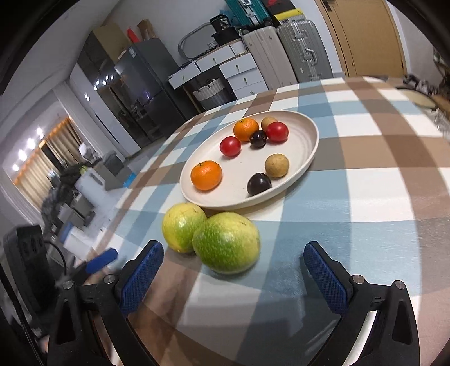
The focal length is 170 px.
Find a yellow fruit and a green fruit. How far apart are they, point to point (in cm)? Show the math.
Yellow fruit: pixel (183, 227), depth ≈ 15.0 cm
Green fruit: pixel (226, 242), depth ≈ 11.5 cm
Gap across the image ≈ 4.1 cm
Depth gap = 15.0 - 11.5 = 3.5 cm
Total distance = √(gap across the image² + depth gap²) = √(4.1² + 3.5²) = 5.4 cm
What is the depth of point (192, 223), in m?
0.154
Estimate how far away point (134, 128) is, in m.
2.396
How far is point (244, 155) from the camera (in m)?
0.250
